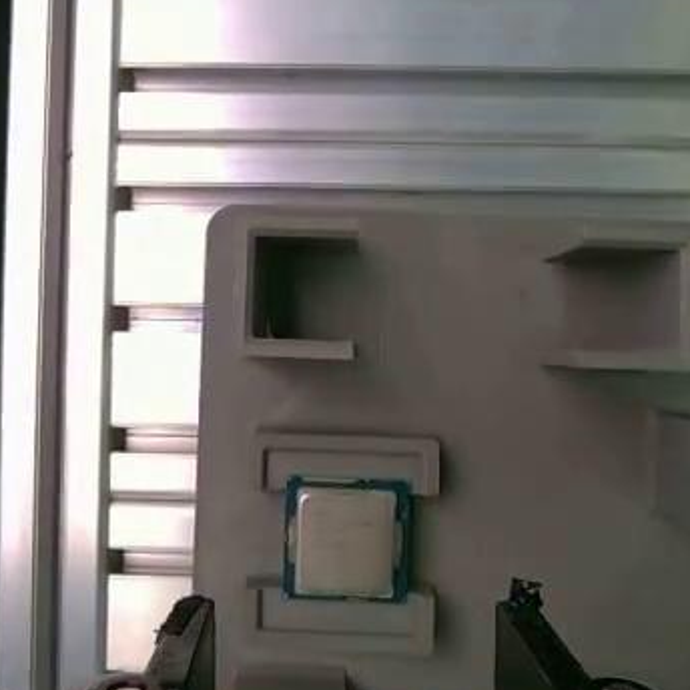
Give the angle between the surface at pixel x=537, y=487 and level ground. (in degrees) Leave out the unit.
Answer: 1
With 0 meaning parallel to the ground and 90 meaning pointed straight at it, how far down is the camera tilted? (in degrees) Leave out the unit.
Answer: 89
